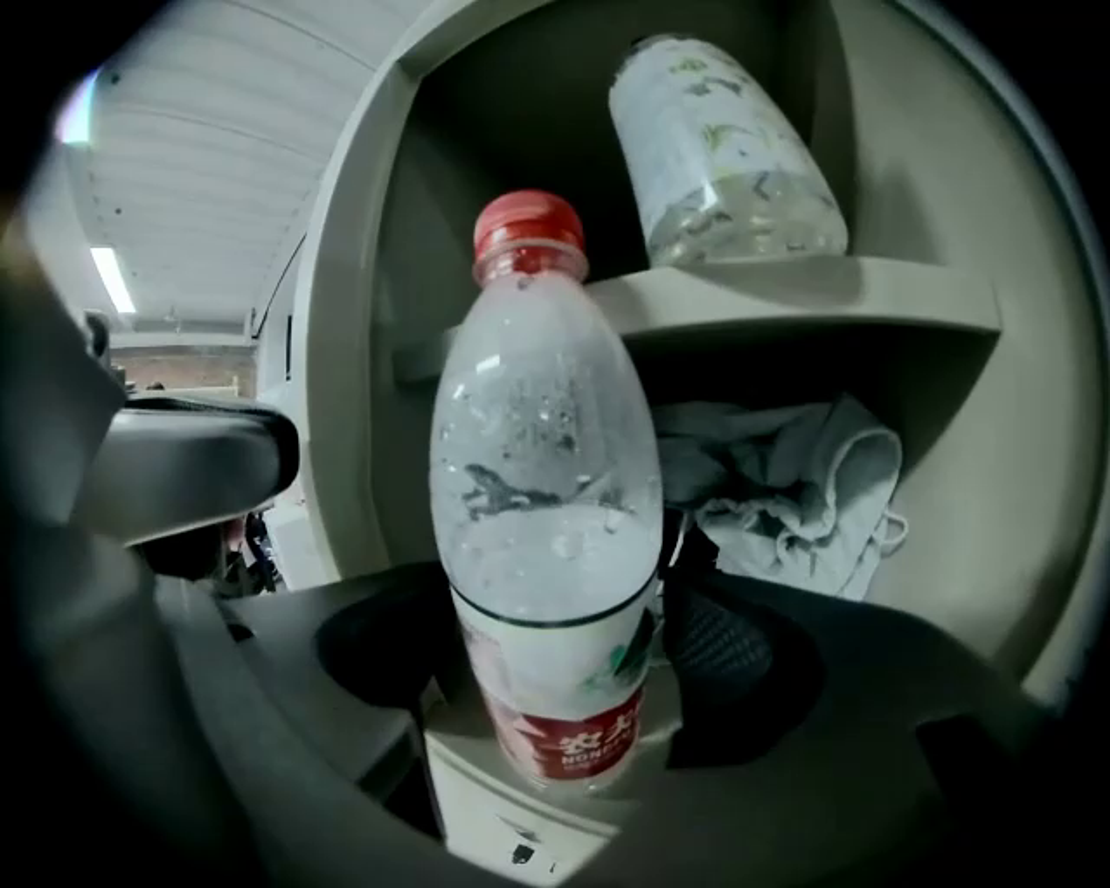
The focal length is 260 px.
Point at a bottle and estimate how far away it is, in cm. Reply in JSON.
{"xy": [545, 460], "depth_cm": 4.8}
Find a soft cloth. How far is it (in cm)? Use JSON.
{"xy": [791, 488], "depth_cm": 16.3}
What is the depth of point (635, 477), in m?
0.05
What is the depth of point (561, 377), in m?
0.05
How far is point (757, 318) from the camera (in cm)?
6.3
